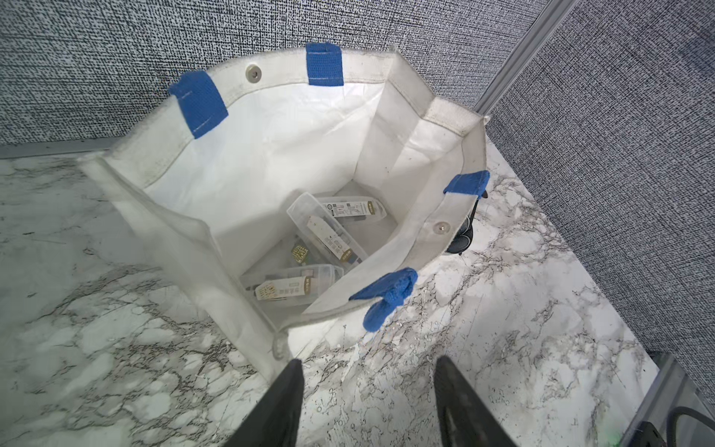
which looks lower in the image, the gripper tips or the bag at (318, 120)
the gripper tips
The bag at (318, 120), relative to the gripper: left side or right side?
left
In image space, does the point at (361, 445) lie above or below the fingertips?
below
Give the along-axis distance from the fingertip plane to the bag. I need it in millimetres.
260
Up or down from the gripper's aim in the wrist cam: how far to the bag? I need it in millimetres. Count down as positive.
-60
